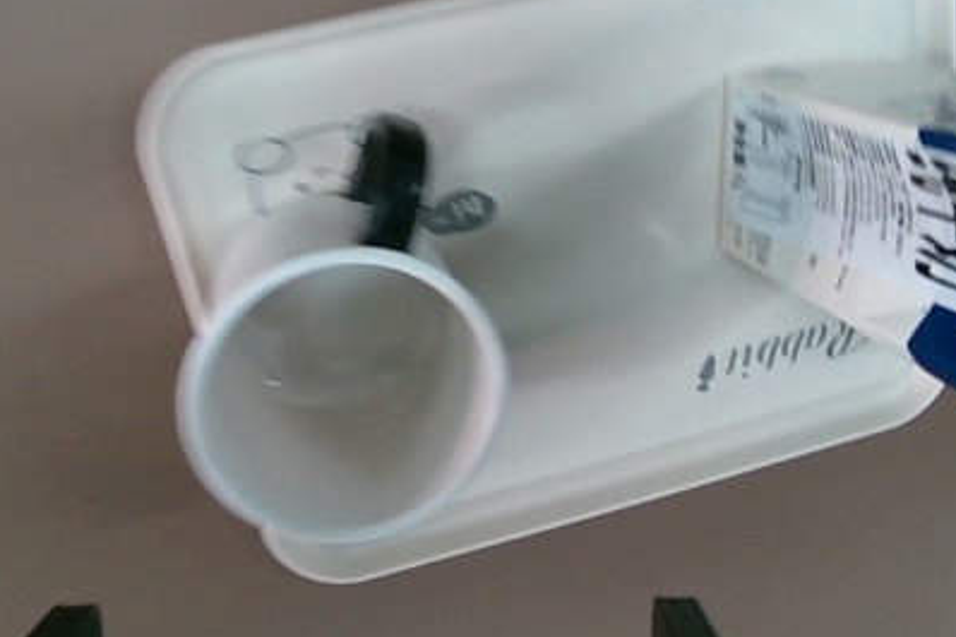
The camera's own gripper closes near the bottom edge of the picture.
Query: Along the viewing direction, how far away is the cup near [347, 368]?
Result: 35.9 cm.
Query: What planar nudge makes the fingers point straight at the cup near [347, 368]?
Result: 2.7 cm left, then 0.7 cm up.
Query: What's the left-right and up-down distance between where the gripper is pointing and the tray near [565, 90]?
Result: 5.6 cm right, then 11.3 cm up.
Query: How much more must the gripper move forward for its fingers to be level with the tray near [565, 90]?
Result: 19.2 cm.
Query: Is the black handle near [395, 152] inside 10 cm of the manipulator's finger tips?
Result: No.
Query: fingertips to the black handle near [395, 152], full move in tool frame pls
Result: 0.5 cm left, then 8.7 cm up, then 13.3 cm forward.
